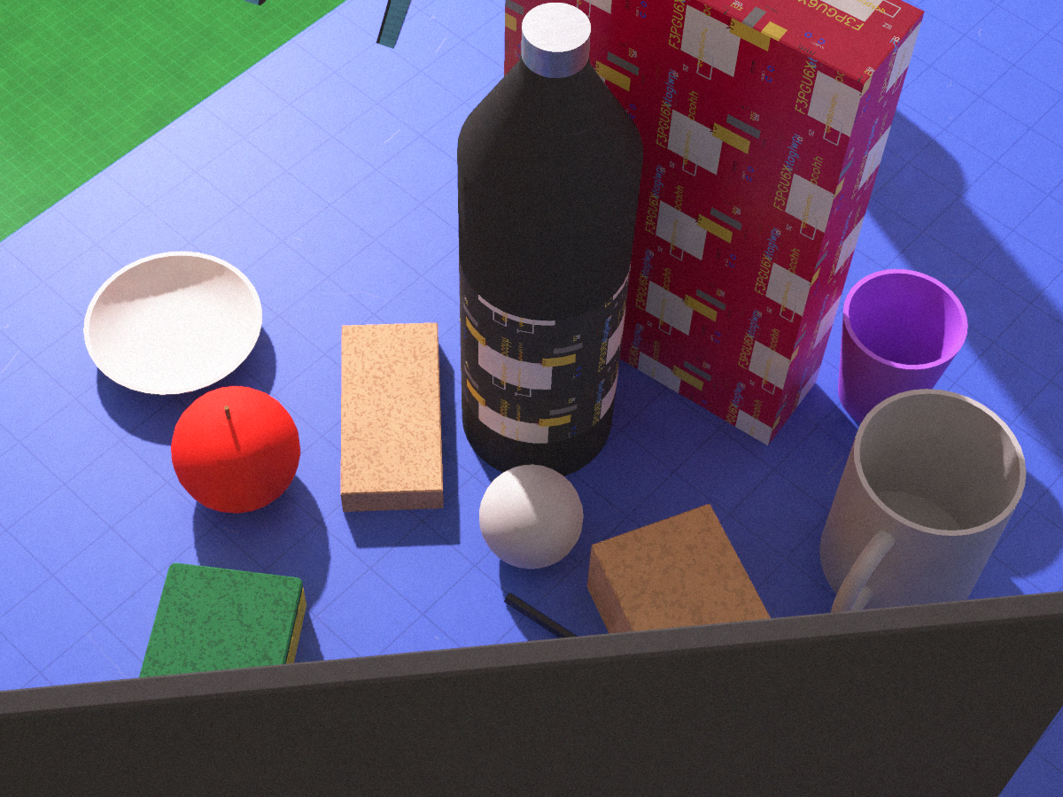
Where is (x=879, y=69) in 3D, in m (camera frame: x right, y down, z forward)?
(0.153, -0.145, 0.750)

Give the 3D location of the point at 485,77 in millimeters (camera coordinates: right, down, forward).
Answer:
(-31, -216, 1146)

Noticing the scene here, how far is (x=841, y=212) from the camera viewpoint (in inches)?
32.91

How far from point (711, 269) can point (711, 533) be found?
140 millimetres

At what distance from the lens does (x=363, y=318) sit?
1034mm

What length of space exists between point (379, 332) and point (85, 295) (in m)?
0.19

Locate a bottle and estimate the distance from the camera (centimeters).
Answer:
[545, 251], 79.9 centimeters

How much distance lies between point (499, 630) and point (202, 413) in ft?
0.65

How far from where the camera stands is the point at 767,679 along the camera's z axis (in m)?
0.48

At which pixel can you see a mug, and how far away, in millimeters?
[927, 484], 957 millimeters

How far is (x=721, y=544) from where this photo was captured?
89.7 cm

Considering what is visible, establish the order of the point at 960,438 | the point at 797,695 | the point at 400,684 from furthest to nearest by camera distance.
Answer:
the point at 960,438 → the point at 797,695 → the point at 400,684

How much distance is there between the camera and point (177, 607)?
89.3 cm

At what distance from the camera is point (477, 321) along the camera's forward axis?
0.87 metres

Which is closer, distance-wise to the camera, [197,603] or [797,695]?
[797,695]

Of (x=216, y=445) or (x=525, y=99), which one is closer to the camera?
(x=525, y=99)

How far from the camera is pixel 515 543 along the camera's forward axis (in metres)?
0.90

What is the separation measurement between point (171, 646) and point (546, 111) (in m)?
0.34

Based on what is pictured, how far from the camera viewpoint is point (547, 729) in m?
0.49
